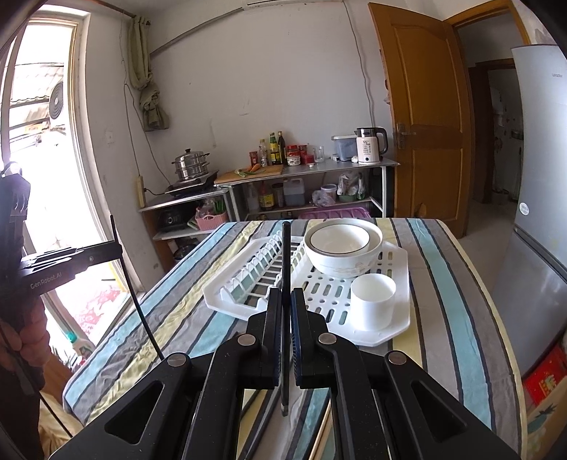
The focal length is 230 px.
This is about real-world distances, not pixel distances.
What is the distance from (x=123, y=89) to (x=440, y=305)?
195.2cm

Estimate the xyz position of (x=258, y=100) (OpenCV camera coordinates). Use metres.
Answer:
(-0.180, -0.945, 1.440)

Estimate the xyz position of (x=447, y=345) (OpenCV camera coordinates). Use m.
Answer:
(0.229, 0.157, 0.220)

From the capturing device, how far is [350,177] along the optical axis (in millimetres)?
1436

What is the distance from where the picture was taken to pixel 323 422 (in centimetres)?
17.3

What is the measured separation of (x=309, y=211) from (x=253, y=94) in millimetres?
970

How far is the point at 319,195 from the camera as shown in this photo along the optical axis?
1.57 m

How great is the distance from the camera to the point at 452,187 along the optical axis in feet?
4.29

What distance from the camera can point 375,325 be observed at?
0.864 ft

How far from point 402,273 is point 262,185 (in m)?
1.33

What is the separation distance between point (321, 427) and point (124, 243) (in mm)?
1473

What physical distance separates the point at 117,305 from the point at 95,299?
1.152 ft

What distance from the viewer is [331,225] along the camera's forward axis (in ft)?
1.46

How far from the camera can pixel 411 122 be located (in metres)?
1.14

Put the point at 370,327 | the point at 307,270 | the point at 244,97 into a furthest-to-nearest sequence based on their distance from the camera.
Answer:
the point at 244,97
the point at 307,270
the point at 370,327

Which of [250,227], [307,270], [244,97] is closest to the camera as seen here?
[307,270]

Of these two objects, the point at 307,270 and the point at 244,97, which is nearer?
the point at 307,270

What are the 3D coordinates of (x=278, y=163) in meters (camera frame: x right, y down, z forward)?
(-0.035, -0.480, 1.565)

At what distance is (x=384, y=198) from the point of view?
1.30 metres

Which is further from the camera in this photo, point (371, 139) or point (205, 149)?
point (205, 149)

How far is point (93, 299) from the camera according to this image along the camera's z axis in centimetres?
127.6

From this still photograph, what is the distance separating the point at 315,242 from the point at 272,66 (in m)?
1.52

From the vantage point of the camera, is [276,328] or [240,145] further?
[240,145]
